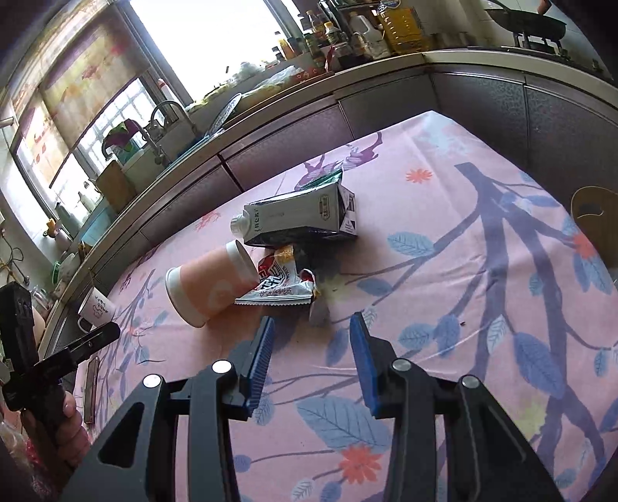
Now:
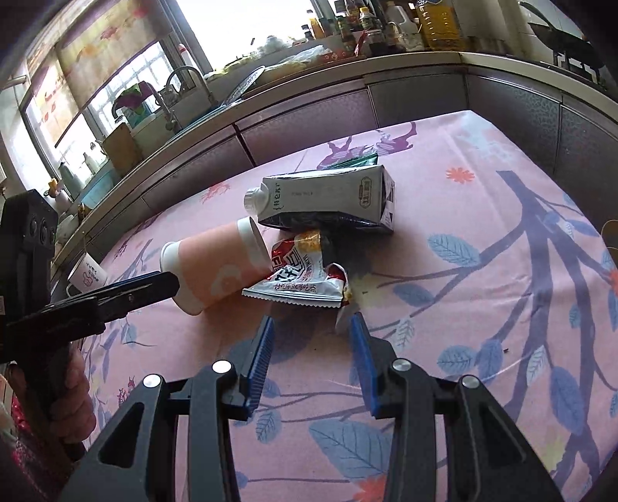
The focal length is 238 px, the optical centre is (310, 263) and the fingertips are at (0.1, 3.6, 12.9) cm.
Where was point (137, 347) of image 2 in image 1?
[151, 364]
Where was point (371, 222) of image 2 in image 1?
[333, 231]
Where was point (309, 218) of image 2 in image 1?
[283, 235]
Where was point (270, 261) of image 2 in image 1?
[257, 274]
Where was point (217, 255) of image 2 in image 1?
[211, 275]
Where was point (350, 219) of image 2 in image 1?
[316, 231]
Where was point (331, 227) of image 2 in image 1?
[305, 240]
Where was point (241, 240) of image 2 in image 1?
[230, 260]
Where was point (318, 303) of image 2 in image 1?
[293, 302]
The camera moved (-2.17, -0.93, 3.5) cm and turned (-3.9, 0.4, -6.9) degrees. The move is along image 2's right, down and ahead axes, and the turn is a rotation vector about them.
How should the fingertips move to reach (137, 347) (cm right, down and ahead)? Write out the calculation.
In image 1: (151, 364)
Lens distortion: significant, but it mostly cancels in the depth
With the camera's turn undone = (151, 364) rotated by (3.9, -0.4, 6.9) degrees = (142, 327)
Shift in y = 327 − 347 = -20 px
Pixels from centre = 327 − 263 = 64 px
Depth = (focal length × move down − pixels from centre × move ahead) / shift = (238 × (-0.93) − 64 × 3.5) / (-20) = (-221.34 − 224) / (-20) = -445.34 / (-20) = 22.3 cm
Right of the camera ≈ -21.5 cm
Down from the camera ≈ 10.4 cm
From the fingertips = (right, down, depth) − fingertips = (-21.5, 10.4, 22.3) − (0.1, 3.6, 12.9) = (-21.6, 6.8, 9.4) cm
If I closed now, would that point be between the fingertips? no
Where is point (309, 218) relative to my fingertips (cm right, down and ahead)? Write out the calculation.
In image 1: (283, 235)
Lens distortion: small
With the camera's turn undone = (283, 235) rotated by (3.9, -0.4, 6.9) degrees = (286, 215)
Shift in x = 286 − 309 = -23 px
Pixels from centre = 286 − 310 = -24 px
Depth = (focal length × move right − pixels from centre × move ahead) / shift = (238 × (-2.17) − (-24) × 3.5) / (-23) = (-516.46 − (-84)) / (-23) = -432.46 / (-23) = 18.8 cm
Right of the camera = (x − centre x) × depth / focal length = (309 − 310) × 18.8 / 238 = -0.1 cm
Down from the camera = (y − centre y) × depth / focal length = (218 − 263) × 18.8 / 238 = -3.6 cm
From the fingertips = (right, down, depth) − fingertips = (-0.1, -3.6, 18.8) − (0.1, 3.6, 12.9) = (-0.2, -7.2, 5.9) cm
If I closed now, would that point be between the fingertips? no
